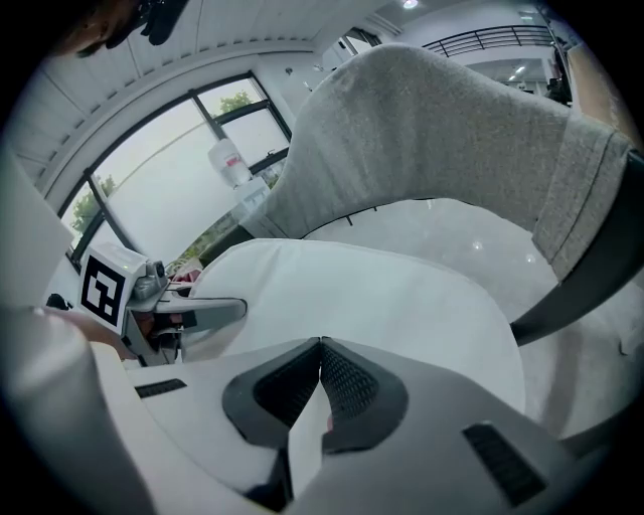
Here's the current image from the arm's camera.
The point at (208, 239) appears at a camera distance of 161.3 centimeters.
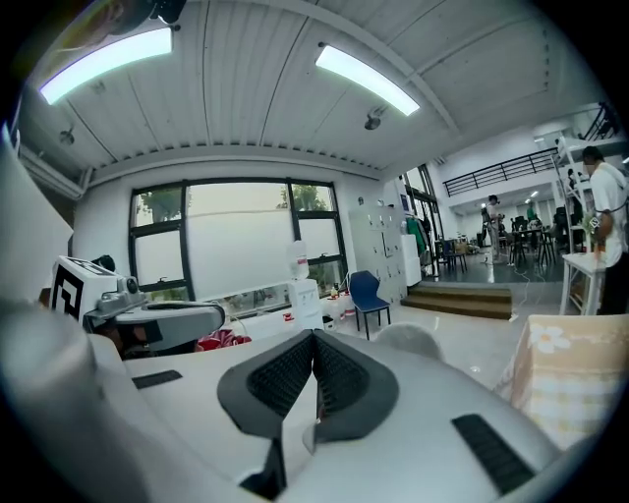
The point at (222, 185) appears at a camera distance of 198.4 centimeters.
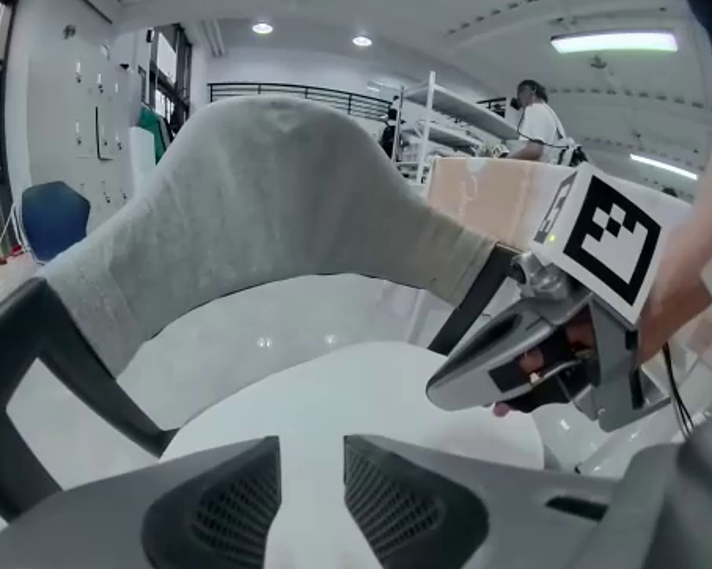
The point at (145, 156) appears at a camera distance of 173.6 centimeters.
